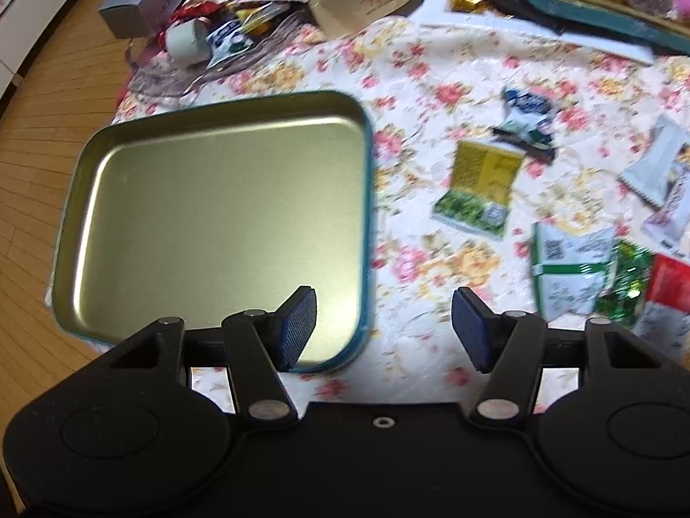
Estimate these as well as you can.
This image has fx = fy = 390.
Q1. Could you tell me how far apart the green wrapper @ (x=624, y=282) and the yellow-green pack @ (x=481, y=190) really are? A rough figure will do.
A1. 12 cm

Q2. Not the length, the width: how wide is the yellow-green pack @ (x=481, y=190)? A rough figure will do.
A2. 4 cm

Q3. I'm wondering how far the tin @ (x=361, y=231) is from the white-green pack @ (x=569, y=277). A rough figure will do.
A3. 14 cm

Q4. Depth to the green wrapper @ (x=624, y=282), please. A rough figure will do.
A4. 22 cm

Q5. Looking at this photo, what's the depth of the tin @ (x=361, y=231)? A rough figure will do.
A5. 26 cm

Q6. Find the distance between the yellow-green pack @ (x=481, y=190) and the camera. A rough figure will do.
A6. 25 cm

